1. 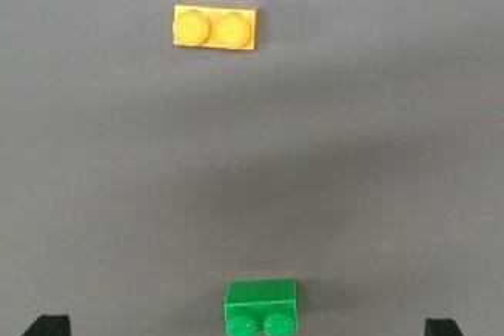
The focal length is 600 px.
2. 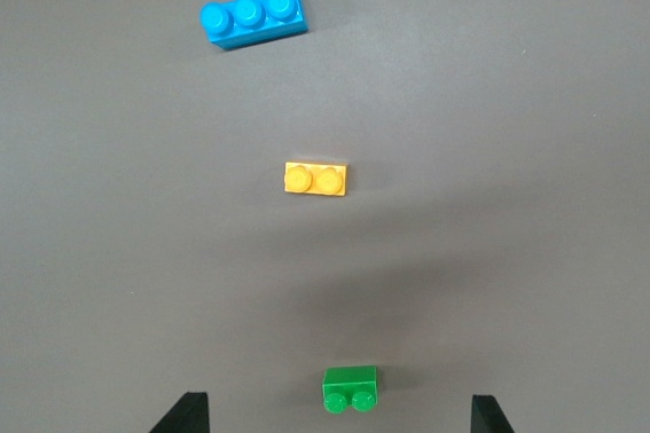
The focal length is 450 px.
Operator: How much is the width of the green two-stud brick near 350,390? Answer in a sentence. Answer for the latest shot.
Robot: The green two-stud brick near 350,390 measures 6.4 centimeters across.
